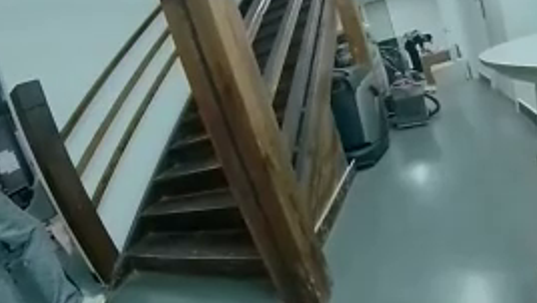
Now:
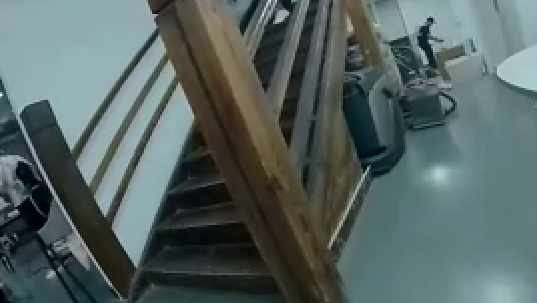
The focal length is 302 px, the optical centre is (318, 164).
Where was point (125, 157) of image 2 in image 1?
[112, 142]
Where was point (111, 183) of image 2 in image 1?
[97, 167]
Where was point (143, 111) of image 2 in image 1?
[131, 97]
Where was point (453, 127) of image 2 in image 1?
[436, 128]
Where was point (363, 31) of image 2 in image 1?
[353, 29]
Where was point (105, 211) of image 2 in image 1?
[90, 194]
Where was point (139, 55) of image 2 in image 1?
[130, 41]
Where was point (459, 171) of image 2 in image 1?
[441, 170]
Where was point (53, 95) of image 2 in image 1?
[43, 75]
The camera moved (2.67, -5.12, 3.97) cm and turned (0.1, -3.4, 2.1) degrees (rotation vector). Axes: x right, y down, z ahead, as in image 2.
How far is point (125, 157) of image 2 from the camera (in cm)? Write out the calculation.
Match in image 1: (112, 142)
Lens distortion: too large to triangulate
Estimated depth ≈ 181.0 cm
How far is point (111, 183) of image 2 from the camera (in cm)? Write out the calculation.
Match in image 1: (97, 167)
Lens distortion: too large to triangulate
Estimated depth ≈ 169.1 cm
